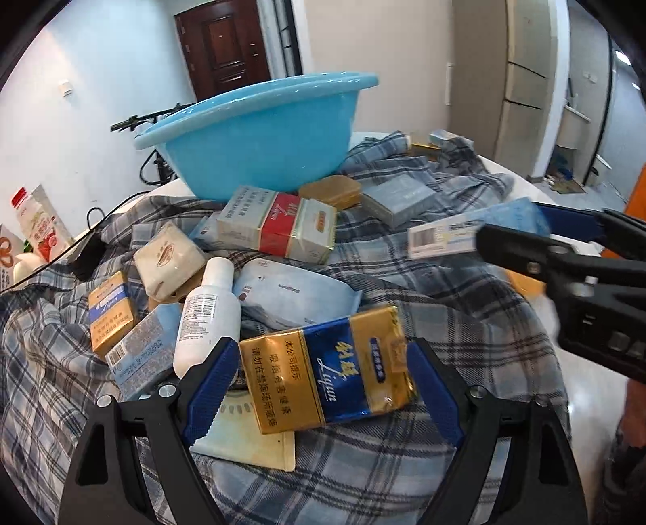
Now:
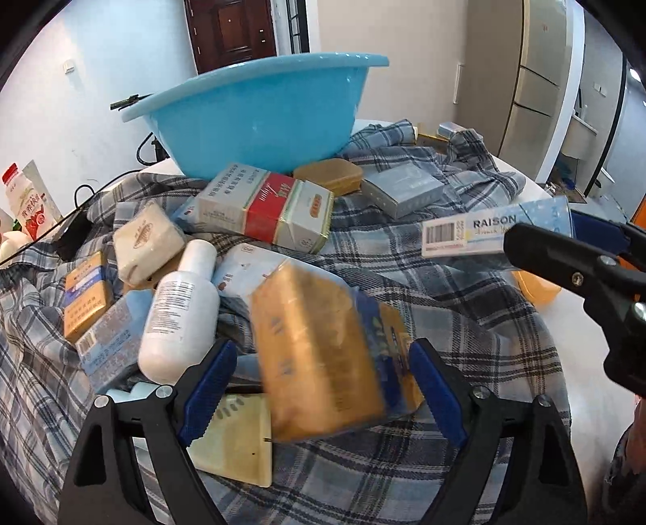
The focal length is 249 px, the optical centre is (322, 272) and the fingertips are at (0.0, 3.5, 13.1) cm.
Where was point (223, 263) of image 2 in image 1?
[241, 277]
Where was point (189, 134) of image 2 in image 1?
[198, 160]
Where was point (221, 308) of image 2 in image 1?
[243, 316]
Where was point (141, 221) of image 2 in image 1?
[162, 242]
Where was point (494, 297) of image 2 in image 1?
[485, 292]
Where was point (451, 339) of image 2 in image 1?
[447, 331]
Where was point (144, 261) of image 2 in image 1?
[169, 278]
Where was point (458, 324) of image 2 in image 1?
[453, 317]
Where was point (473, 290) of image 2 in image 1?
[466, 287]
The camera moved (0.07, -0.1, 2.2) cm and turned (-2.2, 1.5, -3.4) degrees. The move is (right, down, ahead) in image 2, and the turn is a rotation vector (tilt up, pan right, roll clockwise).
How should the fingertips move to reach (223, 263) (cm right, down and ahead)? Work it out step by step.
In image 1: (241, 277)
Lens distortion: too large to triangulate
Estimated depth ≈ 15.2 cm
Right of the camera ≈ -6.4 cm
Down from the camera ≈ -0.6 cm
From the fingertips = (right, down, depth) − fingertips = (-6.4, -0.6, 15.2) − (0.0, 3.5, 13.1) = (-6.4, -4.1, 2.1) cm
Between the fingers? no
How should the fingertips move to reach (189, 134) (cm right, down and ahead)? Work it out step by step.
In image 1: (198, 160)
Lens distortion: too large to triangulate
Estimated depth ≈ 15.9 cm
Right of the camera ≈ -10.9 cm
Down from the camera ≈ -11.3 cm
From the fingertips = (right, down, depth) − fingertips = (-10.9, -11.3, 15.9) − (0.0, 3.5, 13.1) = (-10.9, -14.8, 2.8) cm
Between the fingers? no
